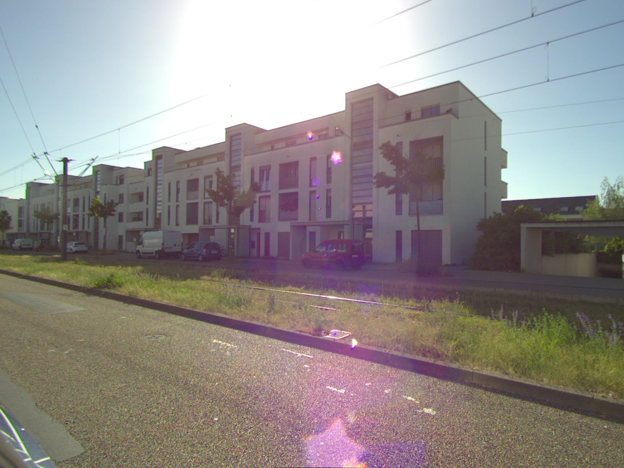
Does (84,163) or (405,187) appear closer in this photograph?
(405,187)

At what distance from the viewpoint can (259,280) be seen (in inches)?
591

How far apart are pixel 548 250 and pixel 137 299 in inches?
872

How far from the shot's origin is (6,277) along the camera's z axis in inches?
637

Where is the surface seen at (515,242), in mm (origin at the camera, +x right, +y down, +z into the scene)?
(11211, 462, 21186)

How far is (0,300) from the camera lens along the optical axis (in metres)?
9.80

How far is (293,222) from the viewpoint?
3459cm

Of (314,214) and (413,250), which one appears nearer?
(413,250)

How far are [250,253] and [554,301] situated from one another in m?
28.2

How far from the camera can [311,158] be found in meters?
33.5

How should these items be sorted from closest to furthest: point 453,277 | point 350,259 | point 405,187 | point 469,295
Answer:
point 469,295 → point 453,277 → point 405,187 → point 350,259

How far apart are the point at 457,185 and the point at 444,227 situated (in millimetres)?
3168

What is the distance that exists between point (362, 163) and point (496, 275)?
1431cm

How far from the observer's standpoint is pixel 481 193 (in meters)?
30.2

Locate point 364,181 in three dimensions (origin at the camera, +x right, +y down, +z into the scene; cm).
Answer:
(435, -428, 3235)

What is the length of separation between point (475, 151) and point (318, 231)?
1358cm

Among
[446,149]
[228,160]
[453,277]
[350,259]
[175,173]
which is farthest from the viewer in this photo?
[175,173]

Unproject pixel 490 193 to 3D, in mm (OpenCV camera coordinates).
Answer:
(14803, -3259, 31947)

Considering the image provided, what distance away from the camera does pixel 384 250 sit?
28.4 metres

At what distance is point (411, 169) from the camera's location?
19.0 metres

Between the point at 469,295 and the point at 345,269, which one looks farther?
the point at 345,269

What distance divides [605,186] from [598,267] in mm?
20717

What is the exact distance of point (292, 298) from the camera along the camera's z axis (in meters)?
10.3
